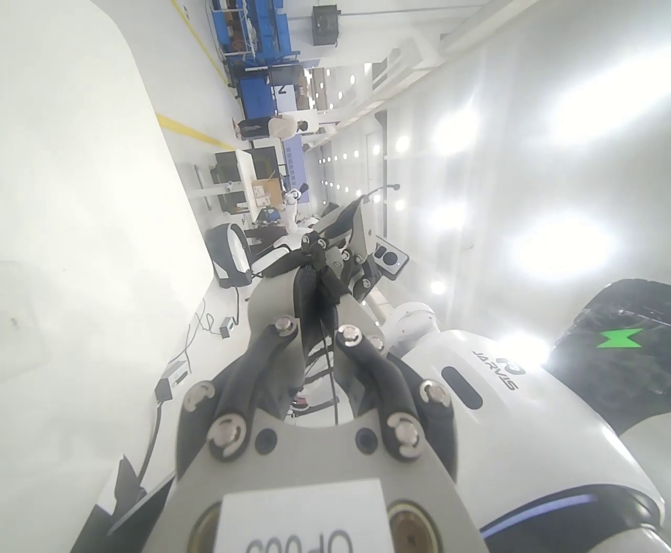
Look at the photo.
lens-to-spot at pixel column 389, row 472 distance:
5 centimetres
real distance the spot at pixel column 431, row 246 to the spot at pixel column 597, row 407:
514 centimetres
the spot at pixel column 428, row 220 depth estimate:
496 centimetres
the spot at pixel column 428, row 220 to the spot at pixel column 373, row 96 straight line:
336 centimetres
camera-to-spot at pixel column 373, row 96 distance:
562 centimetres
